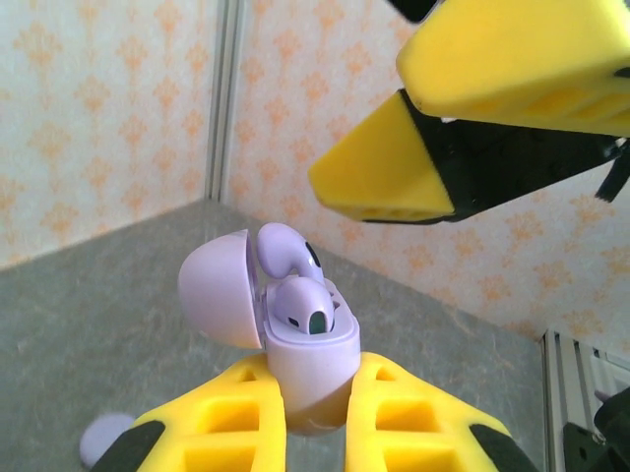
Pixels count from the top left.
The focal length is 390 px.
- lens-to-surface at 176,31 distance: 67.1 cm.
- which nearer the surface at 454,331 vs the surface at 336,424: The surface at 336,424.
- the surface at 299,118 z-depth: 75.6 cm.
